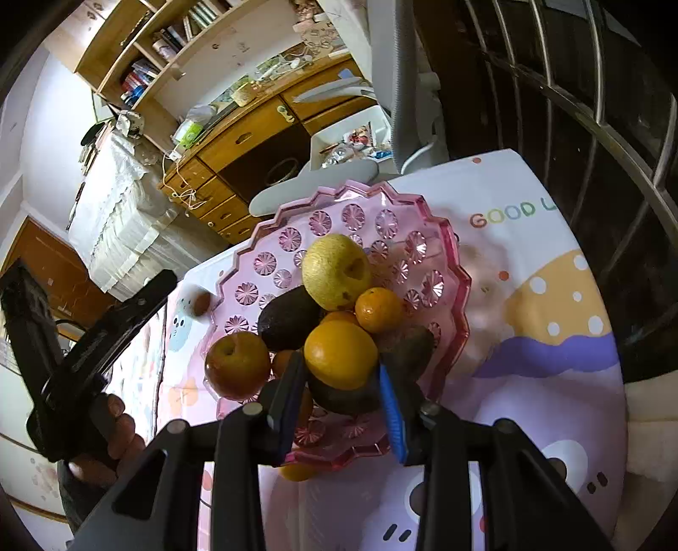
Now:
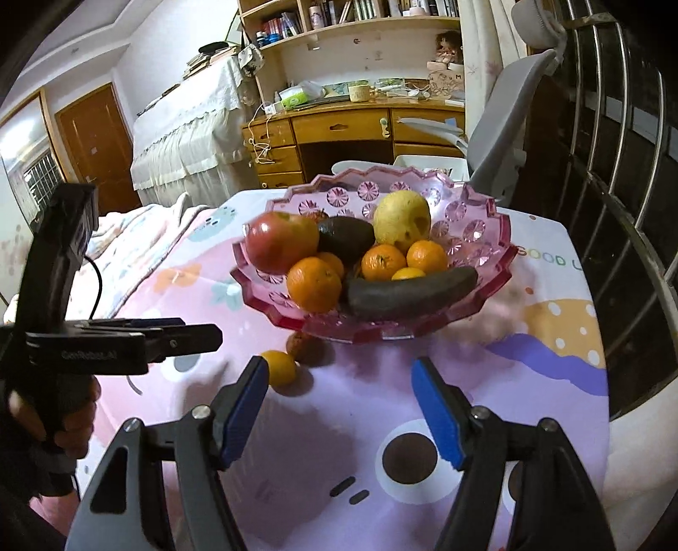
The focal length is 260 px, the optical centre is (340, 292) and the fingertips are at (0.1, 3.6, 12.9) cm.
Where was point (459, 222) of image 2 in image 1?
[396, 238]
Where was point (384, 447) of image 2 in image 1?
[409, 496]
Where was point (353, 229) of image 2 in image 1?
[292, 302]
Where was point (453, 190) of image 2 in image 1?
[373, 199]
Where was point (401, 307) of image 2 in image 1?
[375, 397]
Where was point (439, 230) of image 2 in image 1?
[379, 251]
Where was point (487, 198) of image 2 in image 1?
[415, 194]
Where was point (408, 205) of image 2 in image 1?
[330, 265]
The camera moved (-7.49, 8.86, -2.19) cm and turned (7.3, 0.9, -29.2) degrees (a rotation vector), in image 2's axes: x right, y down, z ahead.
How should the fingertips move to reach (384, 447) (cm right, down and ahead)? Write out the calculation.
Match in image 1: (409, 496)
Lens distortion: too large to triangulate
Estimated depth ≈ 16.4 cm
Right of the camera ≈ 3.3 cm
Down from the camera ≈ 11.4 cm
Offset = (right, down, depth) − fingertips = (3.3, 11.4, 16.4) − (0.1, 3.6, 12.9) = (3.2, 7.8, 3.5) cm
Would closing now pinch that exact spot? no
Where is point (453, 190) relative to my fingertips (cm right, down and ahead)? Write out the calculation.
Match in image 1: (373, 199)
Lens distortion: too large to triangulate
Estimated depth ≈ 27.7 cm
Right of the camera ≈ 13.7 cm
Down from the camera ≈ -12.3 cm
Offset = (right, down, depth) − fingertips = (13.7, -12.3, 27.7) − (0.1, 3.6, 12.9) = (13.6, -15.9, 14.8) cm
Would closing now pinch that exact spot? no
